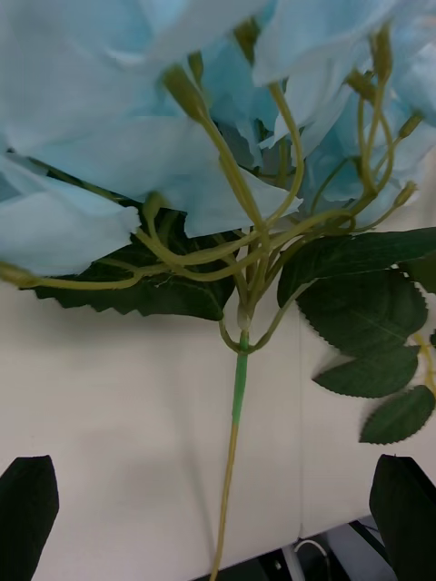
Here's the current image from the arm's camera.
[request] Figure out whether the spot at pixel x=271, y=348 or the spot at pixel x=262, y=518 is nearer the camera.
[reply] The spot at pixel x=271, y=348 is nearer the lens.
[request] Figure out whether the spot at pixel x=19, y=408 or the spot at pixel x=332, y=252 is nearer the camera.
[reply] The spot at pixel x=332, y=252 is nearer the lens.
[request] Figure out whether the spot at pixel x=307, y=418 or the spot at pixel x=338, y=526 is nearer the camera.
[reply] The spot at pixel x=307, y=418 is nearer the lens.
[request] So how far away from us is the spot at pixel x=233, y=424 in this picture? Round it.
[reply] Estimated at 16 centimeters.
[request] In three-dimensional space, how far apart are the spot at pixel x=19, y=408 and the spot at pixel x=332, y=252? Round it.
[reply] I'd say 13 centimeters.
